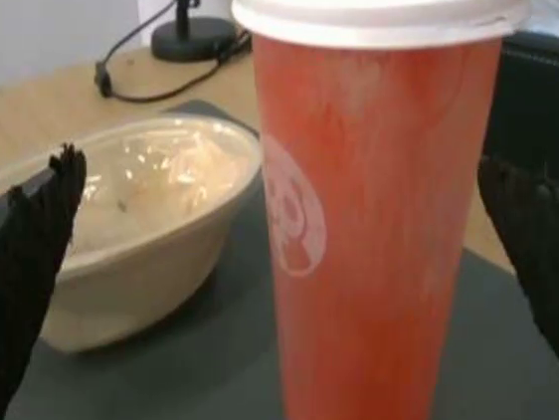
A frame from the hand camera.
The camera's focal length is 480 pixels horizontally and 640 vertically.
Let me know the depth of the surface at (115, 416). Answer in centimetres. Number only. 26.6
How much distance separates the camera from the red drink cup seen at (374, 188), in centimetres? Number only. 13.3
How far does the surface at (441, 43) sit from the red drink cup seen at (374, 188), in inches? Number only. 1.3
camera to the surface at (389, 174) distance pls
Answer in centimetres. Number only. 13.1
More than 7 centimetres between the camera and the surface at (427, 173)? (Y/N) Y.
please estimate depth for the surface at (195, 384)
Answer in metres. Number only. 0.279
